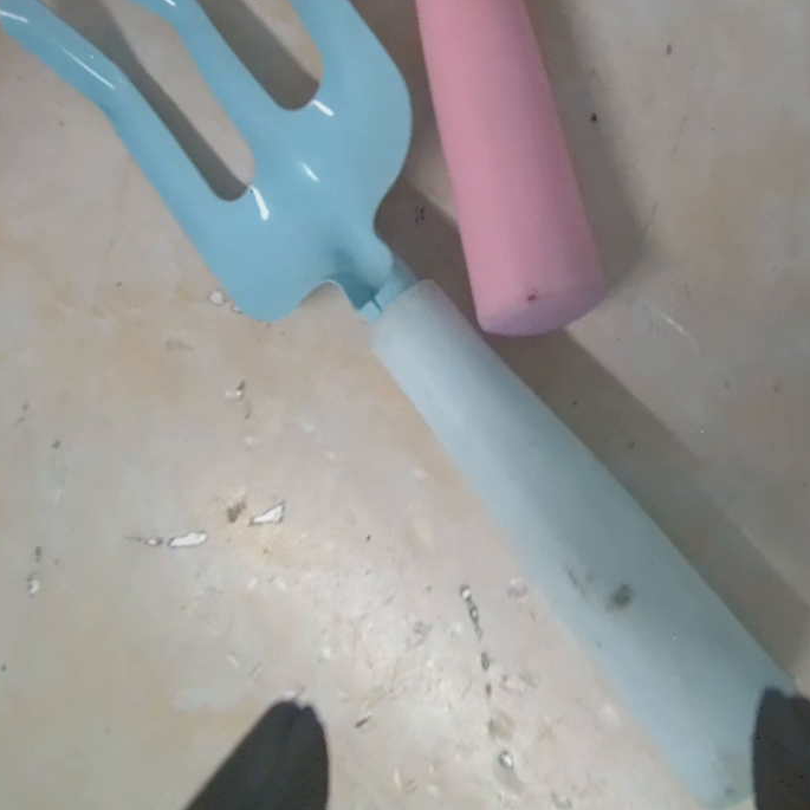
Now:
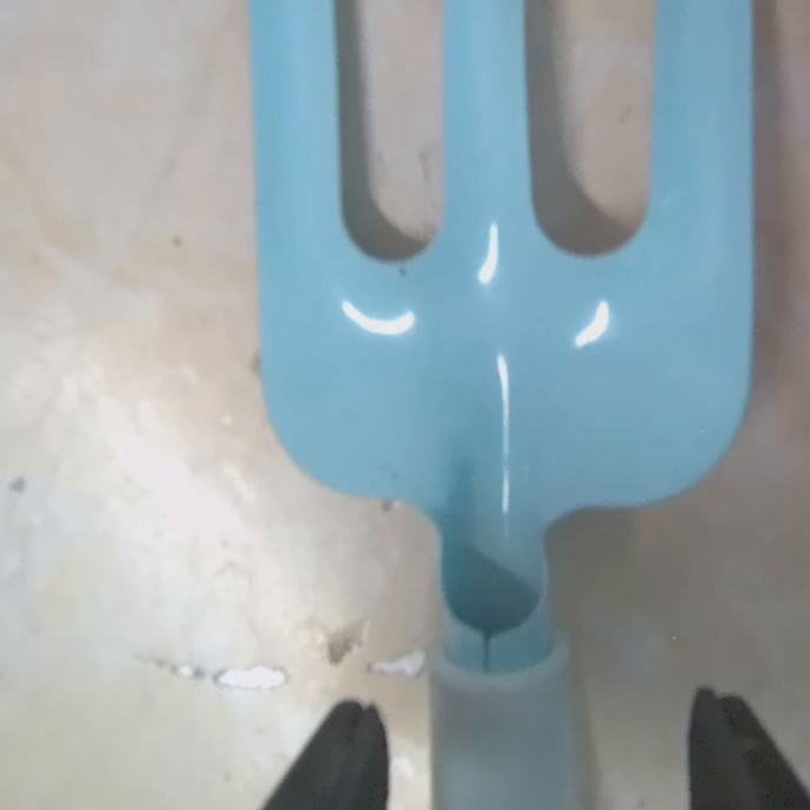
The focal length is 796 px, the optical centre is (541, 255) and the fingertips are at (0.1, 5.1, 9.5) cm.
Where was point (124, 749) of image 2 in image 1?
[125, 598]
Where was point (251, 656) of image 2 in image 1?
[186, 526]
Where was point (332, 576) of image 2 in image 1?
[224, 465]
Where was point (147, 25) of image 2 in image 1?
[92, 170]
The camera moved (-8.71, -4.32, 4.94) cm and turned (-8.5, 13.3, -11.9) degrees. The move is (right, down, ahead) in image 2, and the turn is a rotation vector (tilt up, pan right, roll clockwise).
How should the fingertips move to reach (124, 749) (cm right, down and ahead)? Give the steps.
In image 1: (125, 598)
Lens distortion: small
Corrected for the turn = (125, 598) rotated by (8.5, -13.3, 11.9) degrees = (-181, 390)
Shift in y = 390 - 749 = -359 px
Pixels from centre = 390 - 255 = 135 px
Depth = (focal length * move down - pixels from centre * move ahead) / shift = (796 * (-4.32) - 135 * 4.94) / (-359) = (-3438.72 - 666.9) / (-359) = -4105.62 / (-359) = 11.4 cm
Right of the camera: about -6.0 cm
Down from the camera: about 6.6 cm
From the fingertips = (right, down, depth) - fingertips = (-6.0, 6.6, 11.4) - (0.1, 5.1, 9.5) = (-6.1, 1.5, 1.9) cm
If I closed now, would that point be between the fingertips? no
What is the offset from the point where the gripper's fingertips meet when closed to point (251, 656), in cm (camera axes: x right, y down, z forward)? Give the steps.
In image 1: (186, 526)
Lens distortion: small
Corrected for the turn = (186, 526) rotated by (8.5, -13.3, 11.9) degrees = (-92, 323)
Shift in x = -92 - 251 = -343 px
Pixels from centre = -92 - 541 = -633 px
Depth = (focal length * move right - pixels from centre * move ahead) / shift = (796 * (-8.71) - (-633) * 4.94) / (-343) = (-6933.16 - (-3127.02)) / (-343) = -3806.14 / (-343) = 11.1 cm
Right of the camera: about -4.0 cm
Down from the camera: about 5.2 cm
From the fingertips = (right, down, depth) - fingertips = (-4.0, 5.2, 11.1) - (0.1, 5.1, 9.5) = (-4.1, 0.1, 1.6) cm
If I closed now, would that point be between the fingertips? maybe
